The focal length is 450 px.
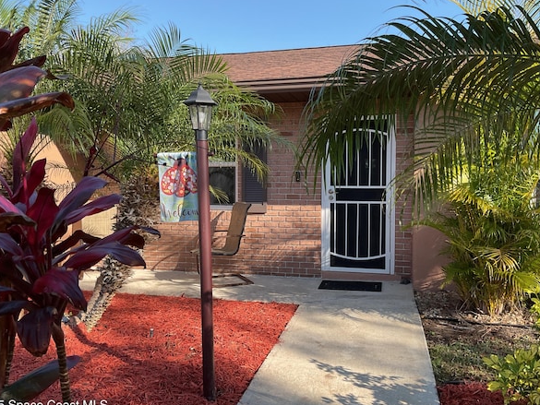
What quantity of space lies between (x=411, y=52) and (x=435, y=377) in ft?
8.28

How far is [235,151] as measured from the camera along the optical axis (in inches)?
219

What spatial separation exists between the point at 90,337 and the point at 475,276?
14.0ft

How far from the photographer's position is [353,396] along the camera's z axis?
3271mm

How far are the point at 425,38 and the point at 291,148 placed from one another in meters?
3.30

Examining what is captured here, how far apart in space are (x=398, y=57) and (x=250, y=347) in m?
2.84

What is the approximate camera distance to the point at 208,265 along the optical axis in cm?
326

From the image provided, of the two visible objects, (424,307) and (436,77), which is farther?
(424,307)

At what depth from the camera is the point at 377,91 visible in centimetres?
331

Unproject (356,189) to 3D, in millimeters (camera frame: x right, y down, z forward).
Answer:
(1373, -205, 7085)

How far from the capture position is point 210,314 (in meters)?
3.25

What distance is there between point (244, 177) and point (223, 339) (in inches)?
147

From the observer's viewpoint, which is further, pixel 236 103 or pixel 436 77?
pixel 236 103

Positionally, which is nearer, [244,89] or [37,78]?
[37,78]

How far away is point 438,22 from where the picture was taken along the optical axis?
300cm

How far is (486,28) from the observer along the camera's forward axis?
9.52 ft

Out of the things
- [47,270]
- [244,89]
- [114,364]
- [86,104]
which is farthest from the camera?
[244,89]

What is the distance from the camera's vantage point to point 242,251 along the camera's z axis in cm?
754

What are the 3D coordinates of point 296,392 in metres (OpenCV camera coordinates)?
(0.20, 1.42, 3.33)

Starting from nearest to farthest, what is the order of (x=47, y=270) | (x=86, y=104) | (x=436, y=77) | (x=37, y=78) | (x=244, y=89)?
(x=37, y=78), (x=47, y=270), (x=436, y=77), (x=86, y=104), (x=244, y=89)

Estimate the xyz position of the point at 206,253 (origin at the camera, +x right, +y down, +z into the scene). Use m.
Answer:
(-0.47, 0.37, 3.24)

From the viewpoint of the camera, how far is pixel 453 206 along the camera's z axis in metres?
5.36

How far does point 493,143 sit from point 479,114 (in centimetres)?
69
